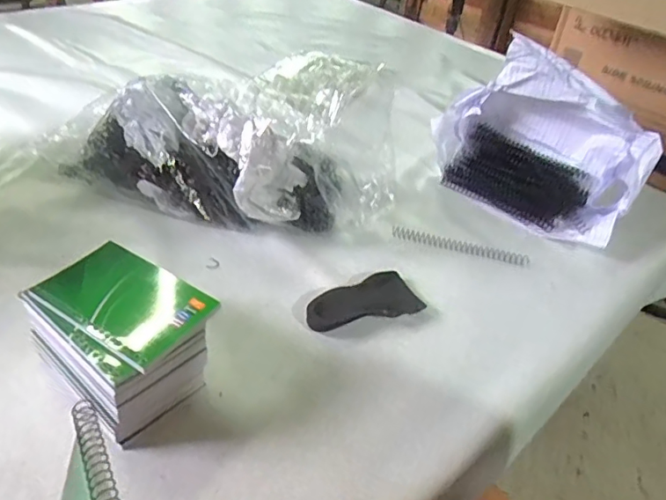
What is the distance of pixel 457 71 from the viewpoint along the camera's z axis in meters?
1.026

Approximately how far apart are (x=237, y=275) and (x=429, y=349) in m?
0.212

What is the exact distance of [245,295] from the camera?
0.538 metres

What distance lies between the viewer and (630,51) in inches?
28.19

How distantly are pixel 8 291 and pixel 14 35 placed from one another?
0.661 meters

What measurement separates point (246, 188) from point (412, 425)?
0.284 meters

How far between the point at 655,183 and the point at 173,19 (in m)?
1.006

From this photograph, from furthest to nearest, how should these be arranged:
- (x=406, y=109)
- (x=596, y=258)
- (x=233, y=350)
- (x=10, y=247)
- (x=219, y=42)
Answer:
1. (x=219, y=42)
2. (x=406, y=109)
3. (x=596, y=258)
4. (x=10, y=247)
5. (x=233, y=350)

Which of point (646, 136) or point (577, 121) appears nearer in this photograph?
point (646, 136)

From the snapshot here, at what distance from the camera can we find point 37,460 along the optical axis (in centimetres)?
38.5

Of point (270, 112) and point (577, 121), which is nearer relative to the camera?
point (270, 112)

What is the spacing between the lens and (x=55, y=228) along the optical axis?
23.33 inches

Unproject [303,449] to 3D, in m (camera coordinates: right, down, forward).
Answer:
(-0.023, 0.155, 0.410)

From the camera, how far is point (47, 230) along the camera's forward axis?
58.8cm

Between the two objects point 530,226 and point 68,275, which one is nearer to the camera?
point 68,275

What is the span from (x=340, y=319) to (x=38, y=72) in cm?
72.6

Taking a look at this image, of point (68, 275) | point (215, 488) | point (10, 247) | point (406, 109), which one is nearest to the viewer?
point (215, 488)

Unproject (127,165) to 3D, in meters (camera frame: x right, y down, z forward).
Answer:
(-0.230, -0.094, 0.589)

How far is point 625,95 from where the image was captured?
30.20 inches

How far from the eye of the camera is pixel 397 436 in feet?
1.386

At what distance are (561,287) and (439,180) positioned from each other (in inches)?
8.73

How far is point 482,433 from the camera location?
0.429m

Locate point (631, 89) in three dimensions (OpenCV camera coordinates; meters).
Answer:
(0.427, -0.230, 0.755)
